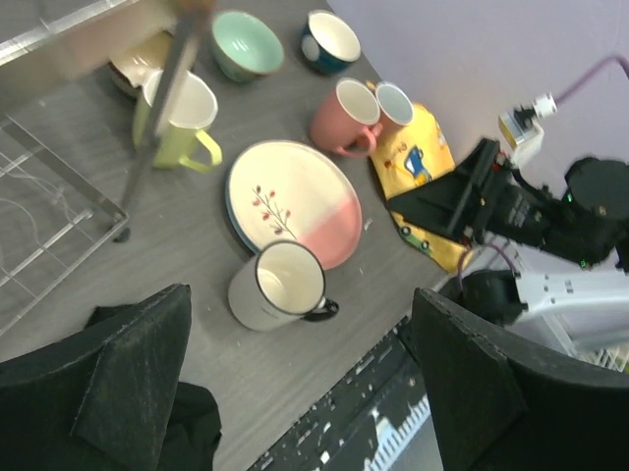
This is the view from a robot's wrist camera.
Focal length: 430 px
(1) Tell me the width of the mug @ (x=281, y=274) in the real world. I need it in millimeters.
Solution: ~117 mm
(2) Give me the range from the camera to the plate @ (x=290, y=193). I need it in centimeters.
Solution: ~61.3 cm
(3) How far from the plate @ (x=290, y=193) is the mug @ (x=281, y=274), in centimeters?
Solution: ~14.6 cm
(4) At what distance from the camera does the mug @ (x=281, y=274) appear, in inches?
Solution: ~20.3 in
